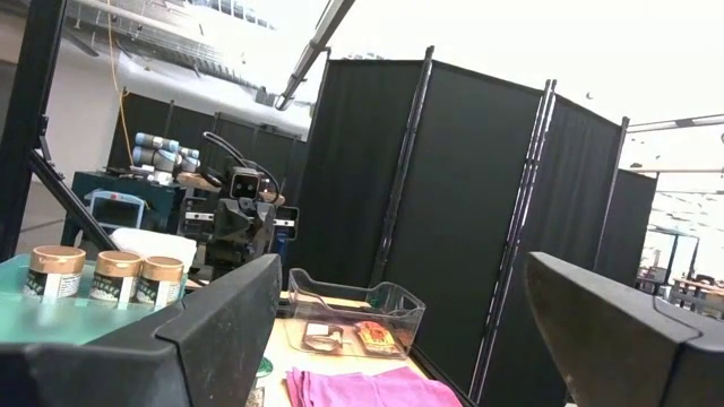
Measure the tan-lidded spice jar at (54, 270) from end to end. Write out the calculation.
Real span ≈ 7.1 cm
Edge pixels: (49, 297), (60, 245)
Apparent span = sqrt((60 - 49)^2 + (297 - 245)^2) = 53 px
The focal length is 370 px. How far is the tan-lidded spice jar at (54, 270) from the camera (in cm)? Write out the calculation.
Depth = focal length * real span / apparent span = 370 * 7.1 / 53 = 49.6 cm
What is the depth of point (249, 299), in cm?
8.5
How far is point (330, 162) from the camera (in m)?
1.705
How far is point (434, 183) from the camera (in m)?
1.533
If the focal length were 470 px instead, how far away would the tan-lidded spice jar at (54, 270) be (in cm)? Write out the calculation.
Depth = focal length * real span / apparent span = 470 * 7.1 / 53 = 63.0 cm
